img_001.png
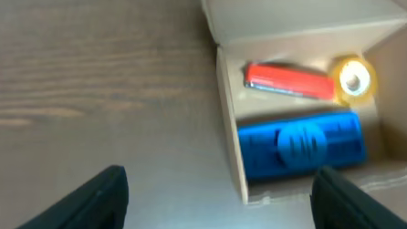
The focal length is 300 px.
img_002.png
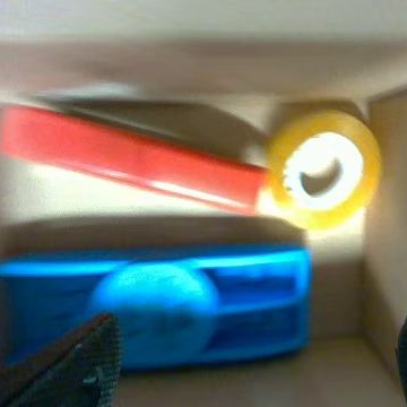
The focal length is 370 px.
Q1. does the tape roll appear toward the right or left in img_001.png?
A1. Right.

